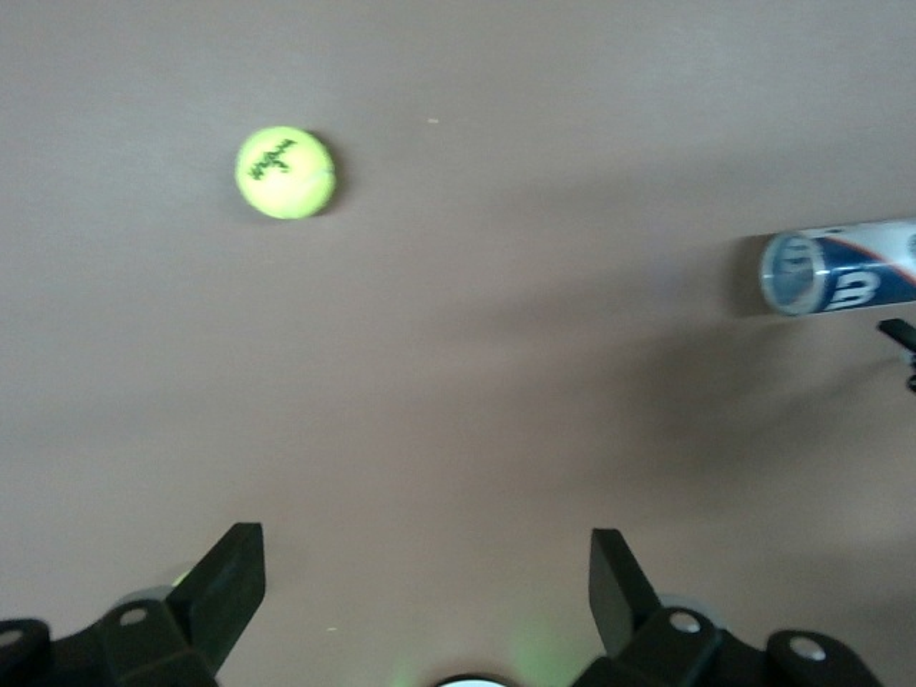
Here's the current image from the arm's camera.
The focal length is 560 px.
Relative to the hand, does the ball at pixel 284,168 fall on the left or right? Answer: Left.
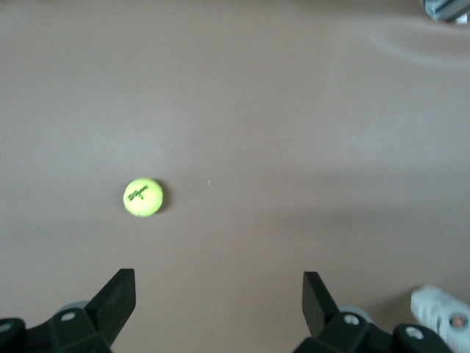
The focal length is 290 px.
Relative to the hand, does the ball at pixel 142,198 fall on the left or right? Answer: Left.
